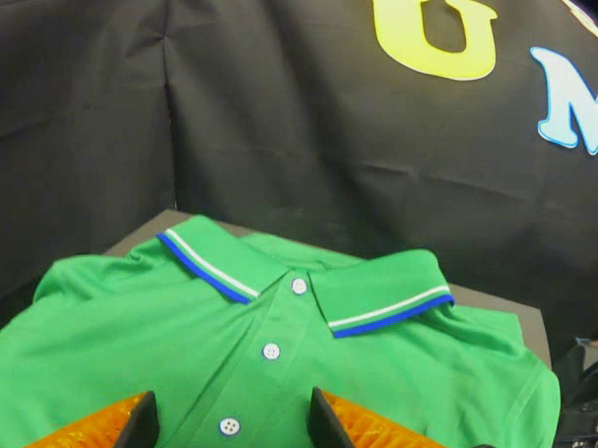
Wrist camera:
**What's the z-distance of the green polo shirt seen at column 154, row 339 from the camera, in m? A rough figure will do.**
about 0.15 meters

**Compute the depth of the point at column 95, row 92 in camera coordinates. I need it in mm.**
about 505 millimeters

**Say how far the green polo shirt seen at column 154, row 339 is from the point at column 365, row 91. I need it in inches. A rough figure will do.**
about 27 inches

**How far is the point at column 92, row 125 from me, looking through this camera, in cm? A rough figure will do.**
about 53 centimeters

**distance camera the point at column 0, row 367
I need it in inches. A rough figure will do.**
about 4 inches

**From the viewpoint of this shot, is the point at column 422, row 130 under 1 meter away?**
yes

